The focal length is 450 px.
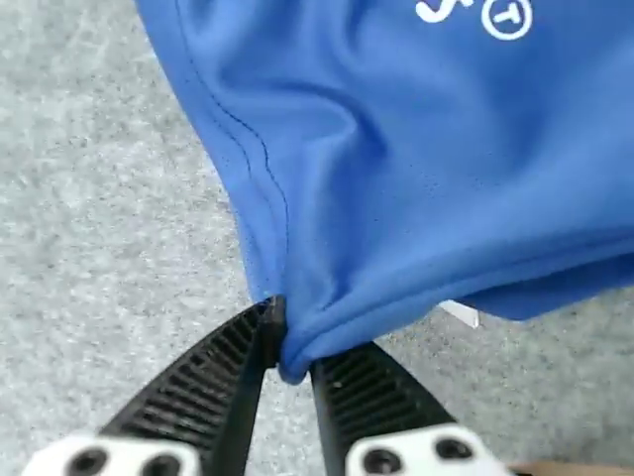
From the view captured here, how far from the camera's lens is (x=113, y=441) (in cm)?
7.6

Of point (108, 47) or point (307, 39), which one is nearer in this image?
point (307, 39)

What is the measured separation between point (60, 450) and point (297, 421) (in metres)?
0.110

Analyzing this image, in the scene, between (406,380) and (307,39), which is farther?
(307,39)

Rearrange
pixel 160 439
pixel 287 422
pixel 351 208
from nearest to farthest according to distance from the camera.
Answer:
pixel 160 439
pixel 351 208
pixel 287 422

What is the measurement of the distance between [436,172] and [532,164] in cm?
2.3

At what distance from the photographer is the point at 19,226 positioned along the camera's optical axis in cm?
16.4

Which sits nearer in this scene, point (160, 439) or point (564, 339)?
point (160, 439)

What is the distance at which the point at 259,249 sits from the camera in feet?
0.441

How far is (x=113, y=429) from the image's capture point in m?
0.082

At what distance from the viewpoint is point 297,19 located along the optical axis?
120 millimetres

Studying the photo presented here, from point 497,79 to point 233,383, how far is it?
9.6cm

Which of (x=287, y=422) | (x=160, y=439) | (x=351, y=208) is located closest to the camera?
(x=160, y=439)

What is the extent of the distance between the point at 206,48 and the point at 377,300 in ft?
0.268

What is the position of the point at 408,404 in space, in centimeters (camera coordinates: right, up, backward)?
(2.0, -3.3, -9.0)

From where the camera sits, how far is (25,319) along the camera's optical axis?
0.176 metres

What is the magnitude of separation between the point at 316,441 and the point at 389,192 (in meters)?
0.105

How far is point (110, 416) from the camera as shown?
0.183 m

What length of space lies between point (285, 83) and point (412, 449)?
94 millimetres

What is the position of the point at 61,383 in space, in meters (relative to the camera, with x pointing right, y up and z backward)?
(-0.098, -0.060, -0.182)

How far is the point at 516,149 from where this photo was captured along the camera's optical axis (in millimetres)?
114

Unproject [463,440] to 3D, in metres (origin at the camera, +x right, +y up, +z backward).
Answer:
(0.027, -0.035, -0.077)

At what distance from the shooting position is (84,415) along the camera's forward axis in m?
0.185
